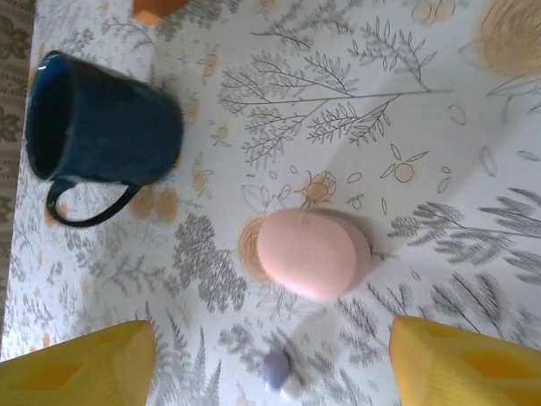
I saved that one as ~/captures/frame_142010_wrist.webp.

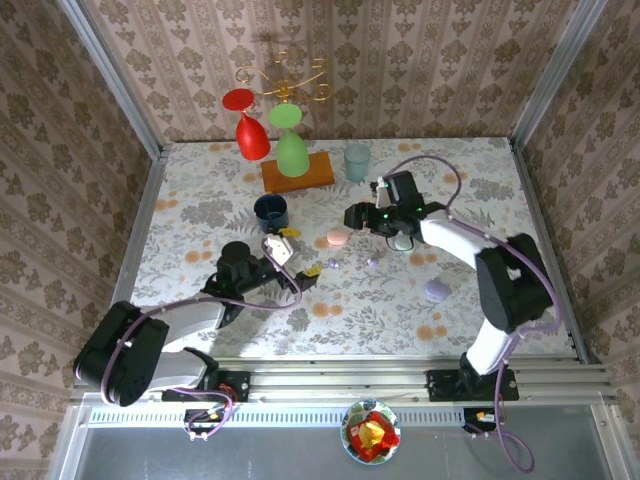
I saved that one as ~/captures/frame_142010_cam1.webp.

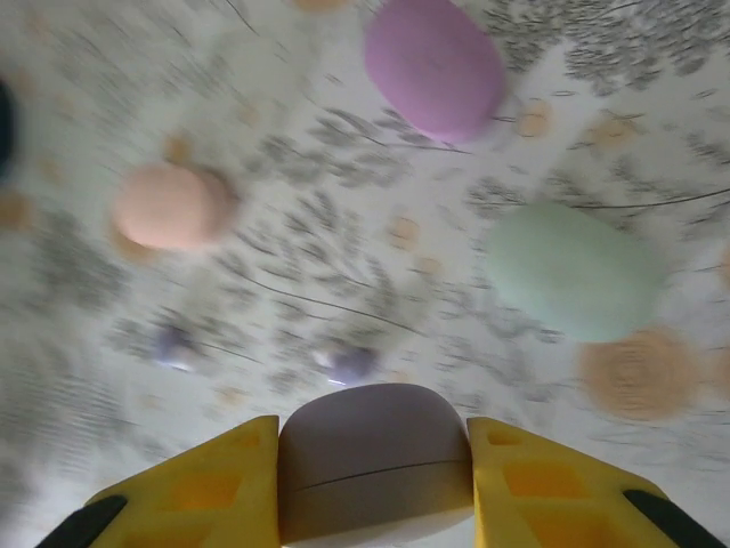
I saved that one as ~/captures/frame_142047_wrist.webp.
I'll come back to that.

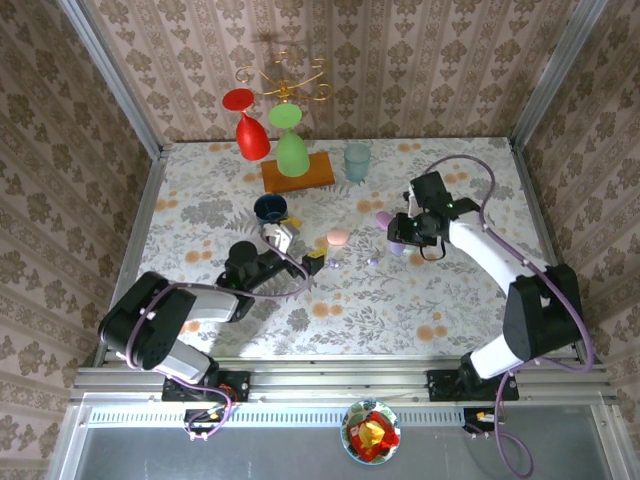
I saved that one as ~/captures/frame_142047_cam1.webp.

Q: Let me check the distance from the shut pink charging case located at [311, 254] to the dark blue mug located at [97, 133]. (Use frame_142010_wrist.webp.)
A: Approximately 15.6 centimeters.
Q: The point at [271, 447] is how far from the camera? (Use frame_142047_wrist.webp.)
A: I'd estimate 7.8 centimeters.
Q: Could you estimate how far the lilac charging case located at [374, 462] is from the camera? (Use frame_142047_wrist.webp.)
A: About 7.1 centimeters from the camera.
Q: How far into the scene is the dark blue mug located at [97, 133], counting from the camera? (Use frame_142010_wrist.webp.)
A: Depth: 22.0 centimeters.
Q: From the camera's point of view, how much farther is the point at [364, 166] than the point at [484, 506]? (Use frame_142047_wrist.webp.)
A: About 14.2 centimeters further away.
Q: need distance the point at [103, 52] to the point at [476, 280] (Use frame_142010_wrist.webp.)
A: It's about 40.1 centimeters.
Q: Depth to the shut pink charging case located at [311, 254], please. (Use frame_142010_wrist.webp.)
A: The shut pink charging case located at [311, 254] sits about 16.8 centimeters away.
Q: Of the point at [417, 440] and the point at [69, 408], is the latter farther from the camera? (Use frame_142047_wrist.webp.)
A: Yep.
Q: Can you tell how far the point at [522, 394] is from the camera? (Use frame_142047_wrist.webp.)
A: That's 18.6 centimeters.
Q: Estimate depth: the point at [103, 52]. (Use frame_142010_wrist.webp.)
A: 37.1 centimeters from the camera.
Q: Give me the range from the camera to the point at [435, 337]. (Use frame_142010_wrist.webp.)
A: Its depth is about 7.8 centimeters.
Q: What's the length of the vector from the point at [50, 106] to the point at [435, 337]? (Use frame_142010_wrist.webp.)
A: Roughly 30.0 centimeters in a straight line.
